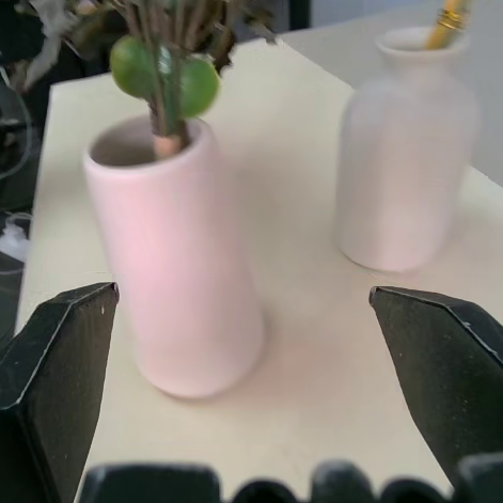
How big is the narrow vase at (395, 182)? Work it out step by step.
Physical size ≈ 13.3 cm
Endpoints: (374, 268), (428, 50)
Size in pixels = sqrt((428 - 374)^2 + (268 - 50)^2) = 225 px
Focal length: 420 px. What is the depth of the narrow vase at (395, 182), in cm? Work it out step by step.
Distance = focal length * physical size / size in pixels = 420 * 13.3 / 225 = 24.8 cm
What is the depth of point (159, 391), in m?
0.234
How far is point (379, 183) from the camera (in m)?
0.254
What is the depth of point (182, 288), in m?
0.187
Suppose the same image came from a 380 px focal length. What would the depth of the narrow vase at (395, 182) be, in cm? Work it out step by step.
Distance = focal length * physical size / size in pixels = 380 * 13.3 / 225 = 22.5 cm
